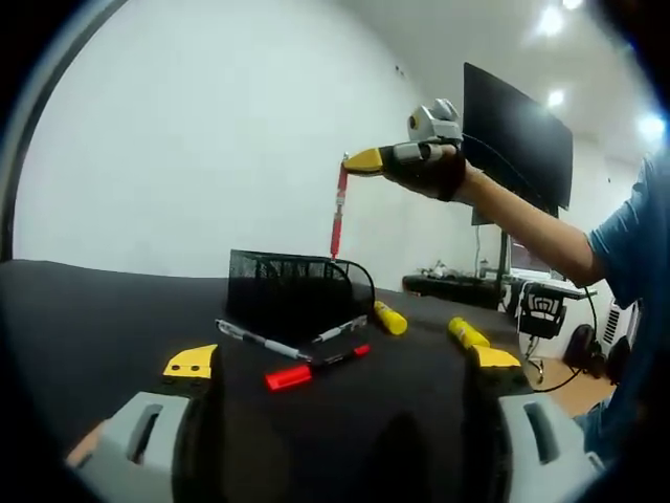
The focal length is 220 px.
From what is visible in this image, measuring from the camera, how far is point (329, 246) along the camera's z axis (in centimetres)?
90.5

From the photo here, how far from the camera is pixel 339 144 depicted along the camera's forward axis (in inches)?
34.73

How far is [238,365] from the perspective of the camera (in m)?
0.174

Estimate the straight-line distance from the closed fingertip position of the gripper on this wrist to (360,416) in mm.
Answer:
72

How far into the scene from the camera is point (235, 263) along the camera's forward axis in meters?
0.295

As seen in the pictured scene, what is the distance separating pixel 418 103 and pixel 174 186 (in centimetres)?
181.8

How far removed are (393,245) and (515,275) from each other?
31.34 inches

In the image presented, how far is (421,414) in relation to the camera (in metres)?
0.129

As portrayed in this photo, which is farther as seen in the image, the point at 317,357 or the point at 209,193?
the point at 209,193

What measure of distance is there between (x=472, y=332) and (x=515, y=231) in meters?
0.169

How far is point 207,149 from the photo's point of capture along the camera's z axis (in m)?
0.495

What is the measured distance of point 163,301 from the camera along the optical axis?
0.911 ft

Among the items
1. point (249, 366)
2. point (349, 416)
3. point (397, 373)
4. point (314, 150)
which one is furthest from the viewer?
point (314, 150)

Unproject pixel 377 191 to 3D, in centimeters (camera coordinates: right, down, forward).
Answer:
(19.5, -30.8, 109.6)

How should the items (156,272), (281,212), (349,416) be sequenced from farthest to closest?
(281,212) → (156,272) → (349,416)

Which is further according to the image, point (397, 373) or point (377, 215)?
point (377, 215)

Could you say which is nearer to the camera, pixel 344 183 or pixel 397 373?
pixel 397 373

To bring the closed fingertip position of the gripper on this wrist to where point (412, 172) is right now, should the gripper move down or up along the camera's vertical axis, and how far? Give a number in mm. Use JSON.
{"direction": "up", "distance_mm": 161}

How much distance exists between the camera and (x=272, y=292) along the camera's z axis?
261mm

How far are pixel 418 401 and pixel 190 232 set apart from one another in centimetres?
60.6

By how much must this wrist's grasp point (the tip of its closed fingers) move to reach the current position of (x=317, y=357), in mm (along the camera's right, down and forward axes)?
(-21, 65, 97)

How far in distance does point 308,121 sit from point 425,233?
46.80 inches

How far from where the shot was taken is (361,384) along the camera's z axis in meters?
0.176

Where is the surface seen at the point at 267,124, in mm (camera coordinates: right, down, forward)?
(-239, -424, 624)

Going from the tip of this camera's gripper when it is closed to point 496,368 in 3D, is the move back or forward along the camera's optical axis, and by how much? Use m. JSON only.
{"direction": "back", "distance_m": 0.057}

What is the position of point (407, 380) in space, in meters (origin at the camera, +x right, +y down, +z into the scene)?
(0.067, 0.126, 0.183)

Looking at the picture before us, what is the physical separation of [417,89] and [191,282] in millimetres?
2037
